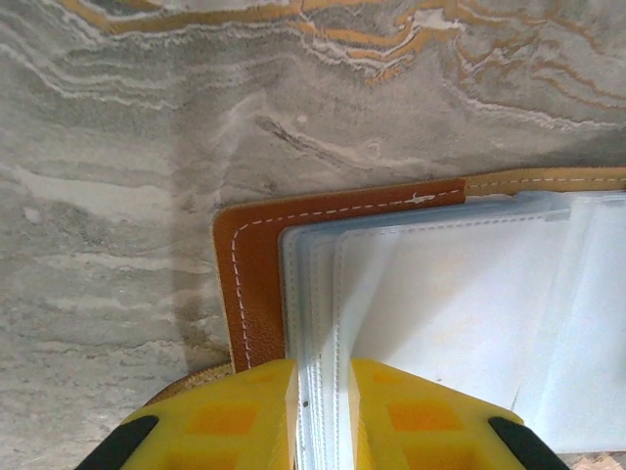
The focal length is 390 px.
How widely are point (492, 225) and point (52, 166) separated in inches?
3.55

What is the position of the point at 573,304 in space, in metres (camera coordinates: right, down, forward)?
(0.071, 0.019, 0.105)

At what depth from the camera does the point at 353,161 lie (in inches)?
3.26

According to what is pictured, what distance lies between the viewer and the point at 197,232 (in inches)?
3.15

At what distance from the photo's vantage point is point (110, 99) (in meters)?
0.07

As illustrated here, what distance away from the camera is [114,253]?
77 mm

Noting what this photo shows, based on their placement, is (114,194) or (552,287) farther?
(552,287)

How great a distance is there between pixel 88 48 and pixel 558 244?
10.8 centimetres

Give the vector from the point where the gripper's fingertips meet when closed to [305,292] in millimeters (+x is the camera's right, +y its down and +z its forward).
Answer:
(-4, -22, -7)

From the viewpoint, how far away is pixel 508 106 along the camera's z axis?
0.286 ft

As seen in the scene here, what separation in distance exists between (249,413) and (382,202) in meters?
0.05

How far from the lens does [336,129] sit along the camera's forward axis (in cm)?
7.9

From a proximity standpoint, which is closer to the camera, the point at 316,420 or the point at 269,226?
the point at 269,226

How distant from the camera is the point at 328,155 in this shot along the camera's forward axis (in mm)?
81

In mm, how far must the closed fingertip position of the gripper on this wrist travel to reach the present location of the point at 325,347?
8

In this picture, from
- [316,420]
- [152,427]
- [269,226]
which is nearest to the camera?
[152,427]

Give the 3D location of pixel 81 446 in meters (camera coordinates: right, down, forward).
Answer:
(-0.059, 0.053, 0.095)

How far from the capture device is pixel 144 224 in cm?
7.6

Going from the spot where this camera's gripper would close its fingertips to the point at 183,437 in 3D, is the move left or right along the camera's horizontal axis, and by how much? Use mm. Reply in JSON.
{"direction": "left", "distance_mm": 22}

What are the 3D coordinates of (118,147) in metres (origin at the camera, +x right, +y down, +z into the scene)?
(-0.036, -0.016, 0.069)

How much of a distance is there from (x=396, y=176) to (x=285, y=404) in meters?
0.05

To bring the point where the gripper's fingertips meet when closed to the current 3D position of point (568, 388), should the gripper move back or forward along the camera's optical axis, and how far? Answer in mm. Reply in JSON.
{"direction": "forward", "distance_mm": 26}

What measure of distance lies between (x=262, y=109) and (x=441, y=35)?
0.128 feet

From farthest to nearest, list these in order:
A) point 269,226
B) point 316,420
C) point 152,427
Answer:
point 316,420, point 269,226, point 152,427

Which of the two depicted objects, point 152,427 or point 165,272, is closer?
point 152,427

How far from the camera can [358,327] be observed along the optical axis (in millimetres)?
91

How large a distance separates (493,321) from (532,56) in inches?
2.50
